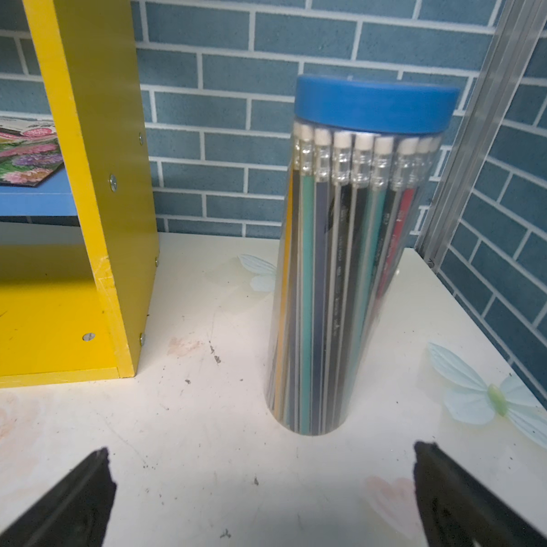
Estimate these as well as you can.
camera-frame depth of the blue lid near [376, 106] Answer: 11.2 centimetres
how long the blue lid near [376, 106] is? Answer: 6.1 centimetres
